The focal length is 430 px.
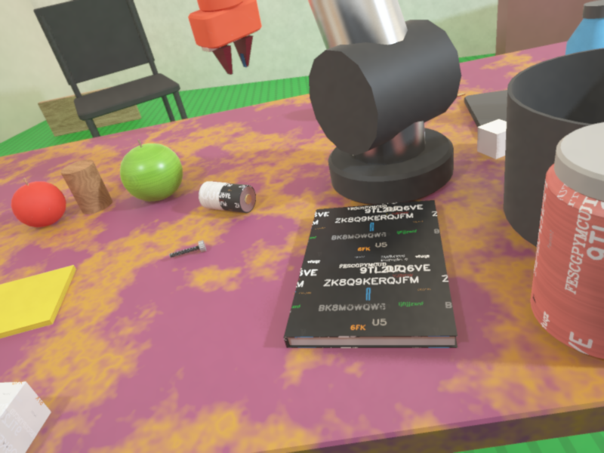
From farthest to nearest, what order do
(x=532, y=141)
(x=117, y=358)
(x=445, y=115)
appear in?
1. (x=445, y=115)
2. (x=117, y=358)
3. (x=532, y=141)

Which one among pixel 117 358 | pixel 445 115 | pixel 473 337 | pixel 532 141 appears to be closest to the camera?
pixel 473 337

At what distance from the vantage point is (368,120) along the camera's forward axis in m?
0.41

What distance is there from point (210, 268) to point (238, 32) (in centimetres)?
41.4

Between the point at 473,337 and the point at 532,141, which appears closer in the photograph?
the point at 473,337

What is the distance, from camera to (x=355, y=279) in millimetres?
357

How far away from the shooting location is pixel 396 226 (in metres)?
0.41

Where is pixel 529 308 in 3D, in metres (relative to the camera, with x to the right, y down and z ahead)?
(0.164, 0.059, 0.313)

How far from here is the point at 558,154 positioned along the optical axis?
24.3 cm

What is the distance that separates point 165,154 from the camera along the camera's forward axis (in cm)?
55.4

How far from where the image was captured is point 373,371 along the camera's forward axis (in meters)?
0.29

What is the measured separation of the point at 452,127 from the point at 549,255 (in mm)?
378

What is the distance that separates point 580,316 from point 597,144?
100mm

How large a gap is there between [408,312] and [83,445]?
239 millimetres

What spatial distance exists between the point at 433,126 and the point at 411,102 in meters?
0.21

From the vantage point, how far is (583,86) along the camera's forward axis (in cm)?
42.3

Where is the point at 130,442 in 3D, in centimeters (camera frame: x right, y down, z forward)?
(-11.2, 14.1, 28.4)

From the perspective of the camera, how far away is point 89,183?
572mm

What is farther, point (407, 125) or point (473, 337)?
point (407, 125)

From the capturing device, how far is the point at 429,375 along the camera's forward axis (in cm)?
28.3

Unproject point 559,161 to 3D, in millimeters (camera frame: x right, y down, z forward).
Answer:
(143, -36, 241)

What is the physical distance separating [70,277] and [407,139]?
38.5cm
